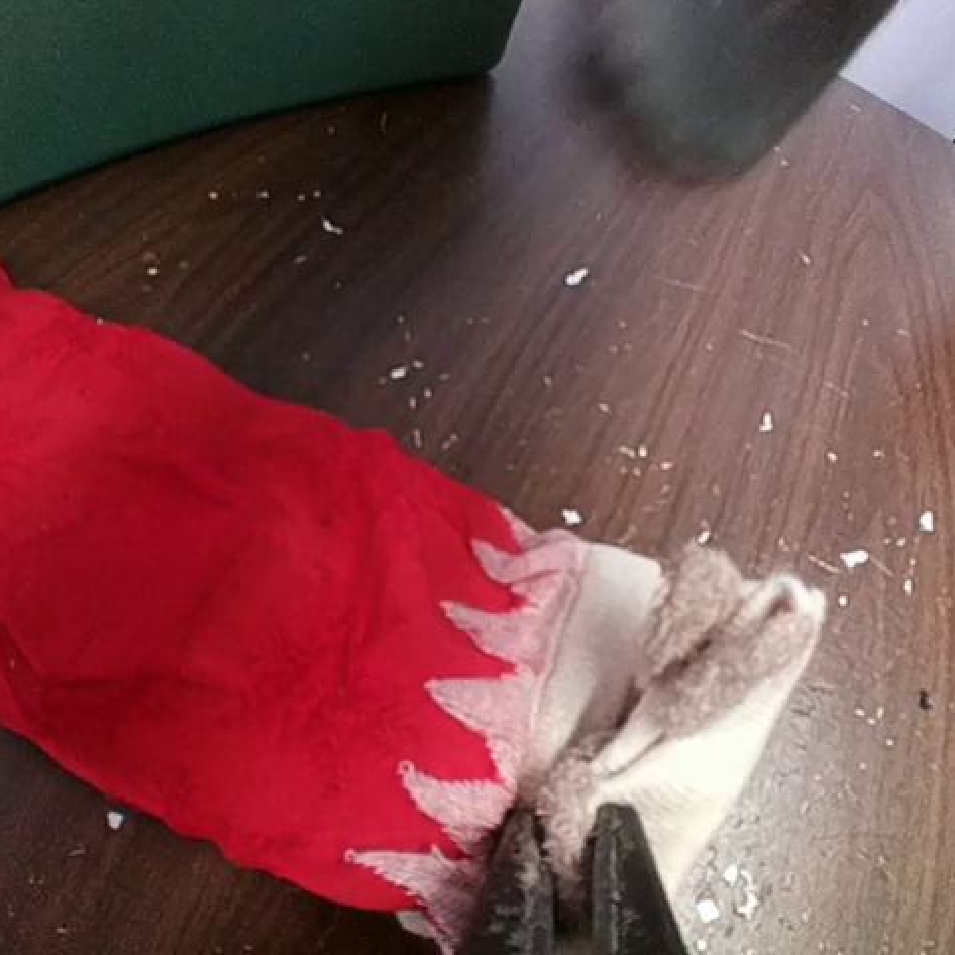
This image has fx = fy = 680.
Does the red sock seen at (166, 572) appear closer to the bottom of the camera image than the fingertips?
No.
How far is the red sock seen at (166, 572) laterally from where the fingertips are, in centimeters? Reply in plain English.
Laterally, the red sock seen at (166, 572) lies away from the gripper tips by 5.7 cm left.
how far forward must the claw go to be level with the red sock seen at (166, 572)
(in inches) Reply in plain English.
In the gripper's forward direction, the gap from the tips to the red sock seen at (166, 572) measures 0.3 in.
